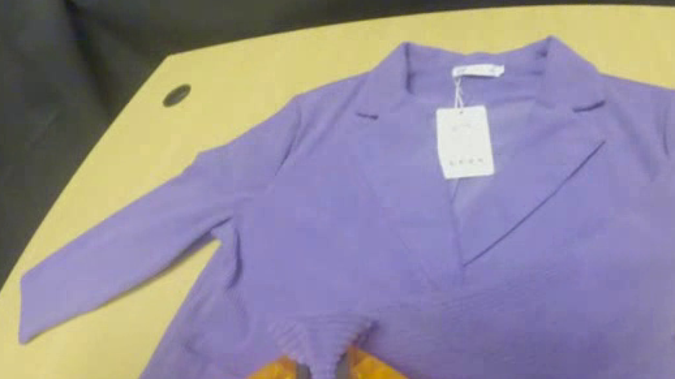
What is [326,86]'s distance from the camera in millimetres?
419

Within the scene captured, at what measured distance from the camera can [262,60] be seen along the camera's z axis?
55.1 centimetres

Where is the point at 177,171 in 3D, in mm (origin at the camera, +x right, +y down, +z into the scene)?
(-170, -23, 438)

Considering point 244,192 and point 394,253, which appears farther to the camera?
point 244,192

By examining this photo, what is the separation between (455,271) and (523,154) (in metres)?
0.119

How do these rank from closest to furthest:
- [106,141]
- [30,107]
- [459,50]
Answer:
1. [459,50]
2. [106,141]
3. [30,107]

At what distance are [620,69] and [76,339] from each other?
1.974 feet

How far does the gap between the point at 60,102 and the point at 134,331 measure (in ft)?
2.606

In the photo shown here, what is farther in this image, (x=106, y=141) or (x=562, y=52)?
(x=106, y=141)

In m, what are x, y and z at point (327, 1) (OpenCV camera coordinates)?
(-0.010, -0.318, 0.587)

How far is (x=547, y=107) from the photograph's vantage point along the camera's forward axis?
0.323 meters

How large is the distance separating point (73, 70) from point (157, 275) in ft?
2.424

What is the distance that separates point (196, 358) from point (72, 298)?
18.3 centimetres

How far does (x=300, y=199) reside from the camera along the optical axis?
33.6cm

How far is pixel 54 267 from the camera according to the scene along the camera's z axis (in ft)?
1.241

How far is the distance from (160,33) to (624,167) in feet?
2.639

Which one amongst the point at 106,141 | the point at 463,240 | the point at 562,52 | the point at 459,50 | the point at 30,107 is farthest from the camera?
the point at 30,107

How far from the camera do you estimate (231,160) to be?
0.400 metres

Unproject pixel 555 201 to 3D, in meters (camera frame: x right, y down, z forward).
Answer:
(0.151, 0.008, 0.271)

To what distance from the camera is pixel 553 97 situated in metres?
0.326

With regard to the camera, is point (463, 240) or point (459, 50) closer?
point (463, 240)

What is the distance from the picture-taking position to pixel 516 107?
13.27 inches

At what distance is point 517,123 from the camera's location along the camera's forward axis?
1.066 feet
